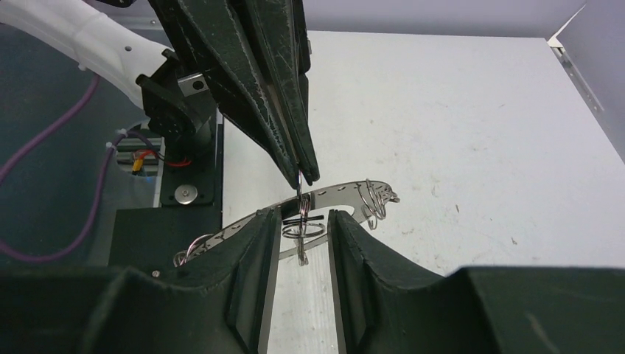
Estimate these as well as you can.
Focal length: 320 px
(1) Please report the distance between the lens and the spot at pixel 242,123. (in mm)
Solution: The spot at pixel 242,123 sits about 166 mm away.
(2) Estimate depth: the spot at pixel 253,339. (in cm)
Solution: Maybe 8.7 cm.
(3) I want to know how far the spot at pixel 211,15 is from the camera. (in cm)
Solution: I'd say 12.6 cm.
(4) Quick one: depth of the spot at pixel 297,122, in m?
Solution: Its depth is about 0.135 m.
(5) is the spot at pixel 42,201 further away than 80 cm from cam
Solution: no
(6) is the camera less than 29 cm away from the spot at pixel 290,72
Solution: yes
